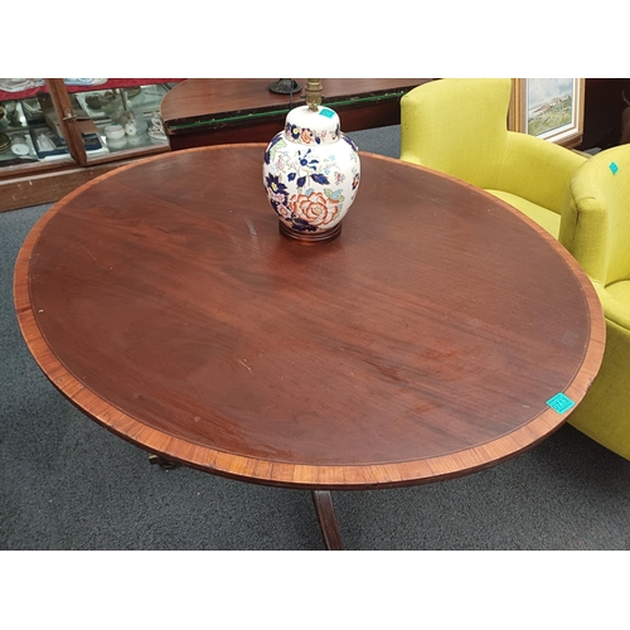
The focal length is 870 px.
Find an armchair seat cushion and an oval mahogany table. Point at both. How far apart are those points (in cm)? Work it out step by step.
Armchair seat cushion: at (532, 211), depth ≈ 259.1 cm
Oval mahogany table: at (306, 325), depth ≈ 181.1 cm
Offset across the image ≈ 73.9 cm
Depth offset = 259.1 - 181.1 = 78.0 cm
Distance = √(offset across the image² + depth offset²) = √(73.9² + 78.0²) = 107.4 cm
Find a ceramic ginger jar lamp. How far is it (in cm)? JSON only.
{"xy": [311, 171], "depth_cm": 188.3}
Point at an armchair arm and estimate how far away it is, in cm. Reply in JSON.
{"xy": [537, 170], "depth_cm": 260.8}
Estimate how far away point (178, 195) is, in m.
2.149
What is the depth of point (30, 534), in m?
2.172
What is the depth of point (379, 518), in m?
2.214
